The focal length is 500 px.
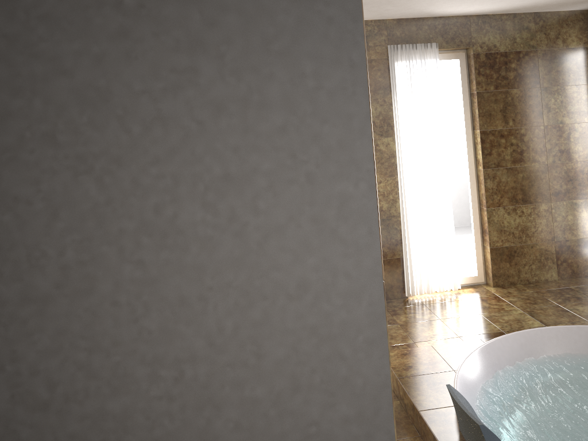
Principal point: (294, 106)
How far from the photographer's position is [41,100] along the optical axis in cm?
49

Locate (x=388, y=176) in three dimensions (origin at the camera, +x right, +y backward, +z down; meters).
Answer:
(0.84, -4.44, 0.63)

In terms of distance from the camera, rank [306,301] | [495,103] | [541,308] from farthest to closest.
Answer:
[495,103] → [541,308] → [306,301]

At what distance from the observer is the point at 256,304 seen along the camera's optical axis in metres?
0.50

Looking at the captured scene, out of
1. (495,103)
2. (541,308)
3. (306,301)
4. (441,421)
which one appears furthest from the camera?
(495,103)

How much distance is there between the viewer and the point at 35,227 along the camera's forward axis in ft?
1.59

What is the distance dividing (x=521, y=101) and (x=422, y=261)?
1738mm

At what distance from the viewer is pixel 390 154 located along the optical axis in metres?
4.45

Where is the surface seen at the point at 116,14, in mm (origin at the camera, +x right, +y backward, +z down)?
(-179, -502, -93)

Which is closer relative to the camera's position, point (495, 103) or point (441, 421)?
point (441, 421)

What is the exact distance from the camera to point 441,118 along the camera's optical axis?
4.48 metres

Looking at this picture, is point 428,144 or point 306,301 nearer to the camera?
point 306,301

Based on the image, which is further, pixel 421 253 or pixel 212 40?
pixel 421 253

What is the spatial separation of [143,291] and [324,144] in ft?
0.76

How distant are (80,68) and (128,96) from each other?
0.05 meters

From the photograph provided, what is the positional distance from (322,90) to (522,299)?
442 cm

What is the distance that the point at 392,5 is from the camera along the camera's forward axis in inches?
157

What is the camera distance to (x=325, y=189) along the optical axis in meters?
0.52

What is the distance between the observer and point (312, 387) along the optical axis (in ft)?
1.66

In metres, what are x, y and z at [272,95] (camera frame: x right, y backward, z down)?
(-0.02, -0.52, -0.01)

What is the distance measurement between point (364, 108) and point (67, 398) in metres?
0.41

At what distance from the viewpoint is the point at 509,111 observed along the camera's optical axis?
4.60 meters

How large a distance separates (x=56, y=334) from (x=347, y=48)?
405 millimetres
